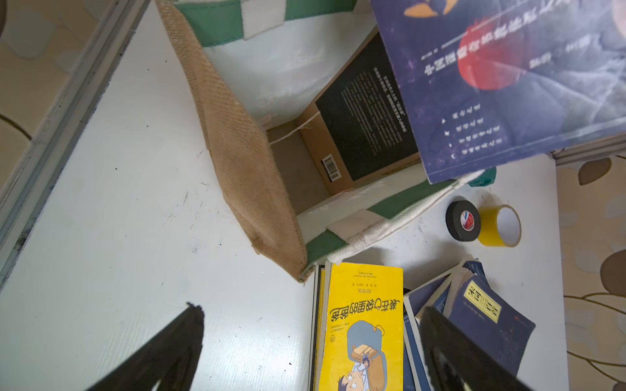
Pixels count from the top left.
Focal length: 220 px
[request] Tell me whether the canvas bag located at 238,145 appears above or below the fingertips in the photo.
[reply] above
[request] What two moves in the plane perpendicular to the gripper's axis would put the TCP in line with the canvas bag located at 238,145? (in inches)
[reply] 2.1 in left and 1.8 in up
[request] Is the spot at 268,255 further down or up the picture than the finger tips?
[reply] up
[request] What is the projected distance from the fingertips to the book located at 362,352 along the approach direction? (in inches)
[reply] 5.3 in
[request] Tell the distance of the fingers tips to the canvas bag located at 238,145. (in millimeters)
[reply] 119 mm
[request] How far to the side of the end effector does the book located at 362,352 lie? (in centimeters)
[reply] 7.7 cm right
